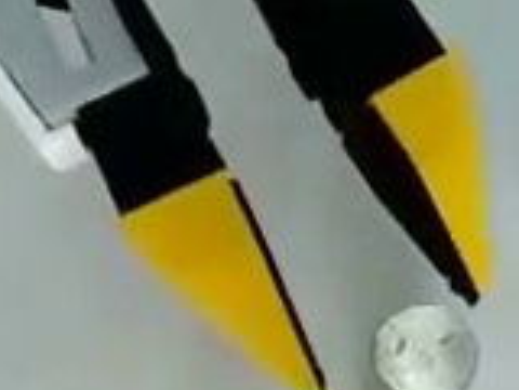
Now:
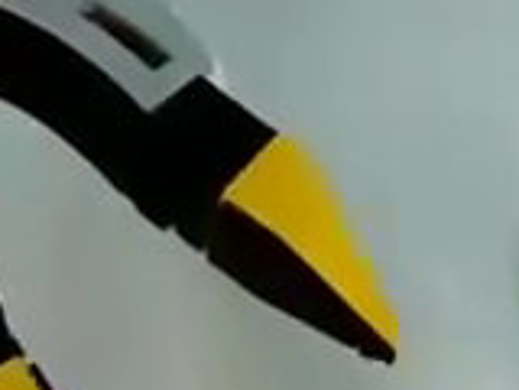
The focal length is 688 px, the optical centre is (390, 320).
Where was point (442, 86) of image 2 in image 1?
out of view
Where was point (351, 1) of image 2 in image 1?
out of view
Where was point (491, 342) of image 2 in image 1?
out of view
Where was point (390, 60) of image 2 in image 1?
out of view
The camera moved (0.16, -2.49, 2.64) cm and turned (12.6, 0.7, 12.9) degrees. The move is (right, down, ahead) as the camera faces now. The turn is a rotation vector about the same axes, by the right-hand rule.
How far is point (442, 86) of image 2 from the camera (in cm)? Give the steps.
Same point in image 1: out of view, so can't triangulate
Depth ~ 29.6 cm
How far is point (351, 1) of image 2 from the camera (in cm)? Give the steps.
Same point in image 1: out of view, so can't triangulate
Depth ~ 35.7 cm
